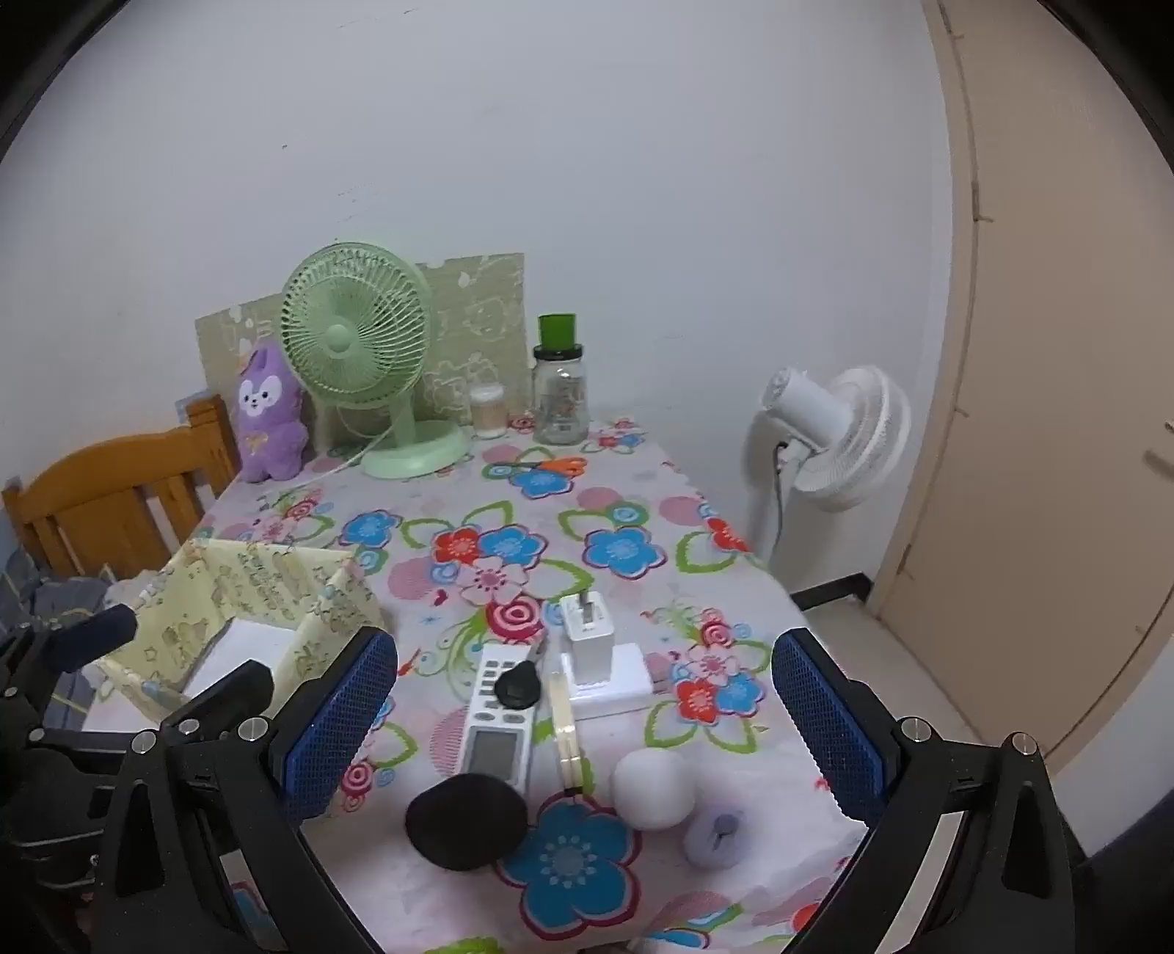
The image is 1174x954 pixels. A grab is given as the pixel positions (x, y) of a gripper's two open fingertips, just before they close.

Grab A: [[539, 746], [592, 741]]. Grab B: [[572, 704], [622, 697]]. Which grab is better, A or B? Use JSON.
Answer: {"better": "A", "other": "finger_hits_object"}

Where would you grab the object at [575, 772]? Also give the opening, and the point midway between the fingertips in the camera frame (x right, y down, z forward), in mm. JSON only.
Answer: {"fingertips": [[536, 746], [594, 739]], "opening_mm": 32, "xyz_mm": [-9, 132, 222]}

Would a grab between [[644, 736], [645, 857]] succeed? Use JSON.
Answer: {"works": true}

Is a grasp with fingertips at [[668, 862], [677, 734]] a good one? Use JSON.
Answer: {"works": true}

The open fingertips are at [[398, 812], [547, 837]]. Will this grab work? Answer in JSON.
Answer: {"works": true}

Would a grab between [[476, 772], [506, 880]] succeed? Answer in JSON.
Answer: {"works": true}

